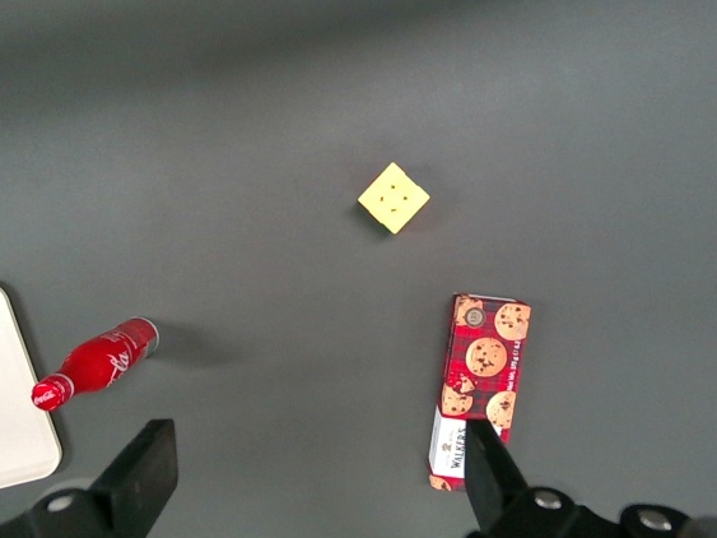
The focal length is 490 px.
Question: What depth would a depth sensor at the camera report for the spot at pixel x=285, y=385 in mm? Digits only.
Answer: 623

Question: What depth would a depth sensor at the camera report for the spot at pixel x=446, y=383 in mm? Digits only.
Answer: 585

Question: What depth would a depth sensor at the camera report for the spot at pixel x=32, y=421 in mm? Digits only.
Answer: 623

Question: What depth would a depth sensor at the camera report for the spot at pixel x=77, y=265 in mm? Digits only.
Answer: 598

